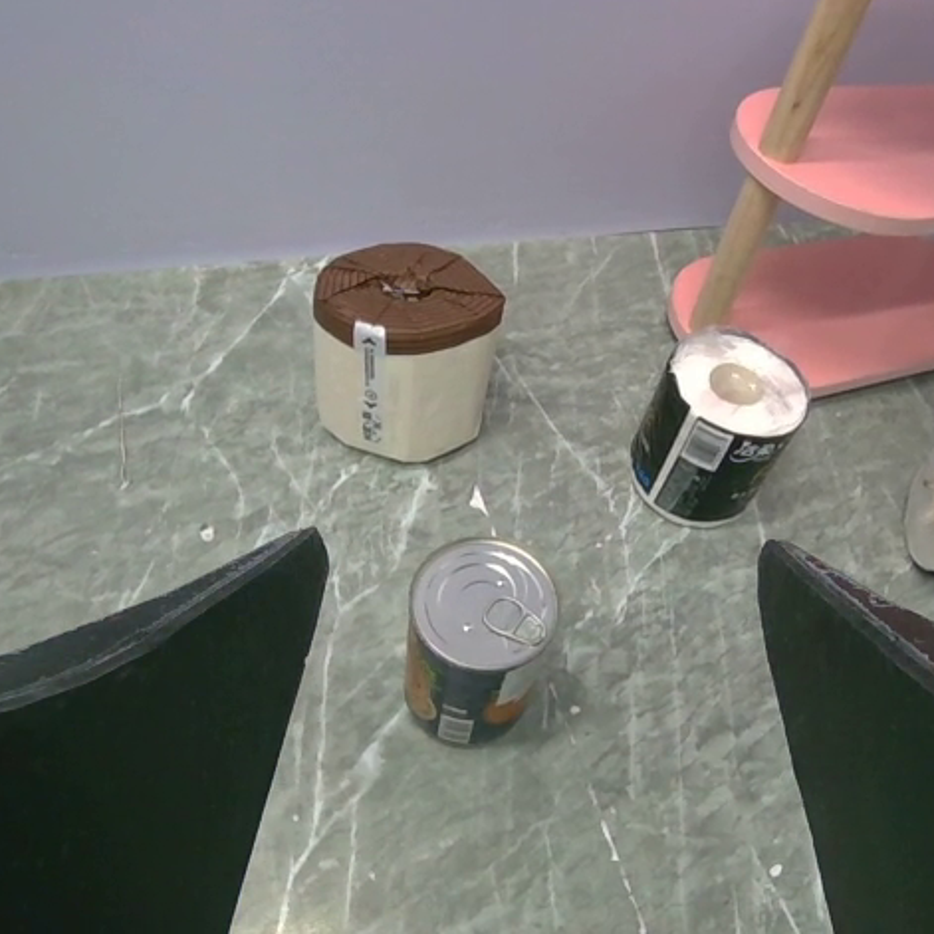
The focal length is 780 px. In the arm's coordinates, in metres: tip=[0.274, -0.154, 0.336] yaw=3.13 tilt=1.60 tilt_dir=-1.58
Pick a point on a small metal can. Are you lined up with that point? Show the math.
Small metal can: pixel (484, 597)
Going straight down, the gripper lands at: (425, 913)
Offset right in the image ≈ 0.007 m
Offset up in the image ≈ 0.118 m
Image right, in the arm's axes = (cos(yaw), sin(yaw)) = (cos(3.13), sin(3.13)) = (-1.000, 0.012)
Image up, in the arm's axes = (-sin(yaw), cos(yaw)) = (-0.012, -1.000)
Move = offset right × image right + offset up × image up = 0.007 × (-1.000, 0.012) + 0.118 × (-0.012, -1.000) = (-0.008, -0.118) m
Target = tip + move = (0.274, -0.154) + (-0.008, -0.118) = (0.266, -0.272) m
Distance to move = √((-0.008)² + (-0.118)²) = 0.118 m
Lined up (within 0.02 m)? 0.118 ≥ 0.02, so no
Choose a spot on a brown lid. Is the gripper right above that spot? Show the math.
Brown lid: pixel (419, 290)
Going straight down, the gripper lands at: (425, 913)
Offset right in the image ≈ -0.057 m
Offset up in the image ≈ 0.331 m
Image right, in the arm's axes = (cos(yaw), sin(yaw)) = (cos(3.13), sin(3.13)) = (-1.000, 0.012)
Image up, in the arm's axes = (-sin(yaw), cos(yaw)) = (-0.012, -1.000)
Move = offset right × image right + offset up × image up = -0.057 × (-1.000, 0.012) + 0.331 × (-0.012, -1.000) = (0.053, -0.332) m
Target = tip + move = (0.274, -0.154) + (0.053, -0.332) = (0.327, -0.486) m
Distance to move = √(0.053² + (-0.332)²) = 0.336 m
Lined up (within 0.02 m)? 0.336 ≥ 0.02, so no
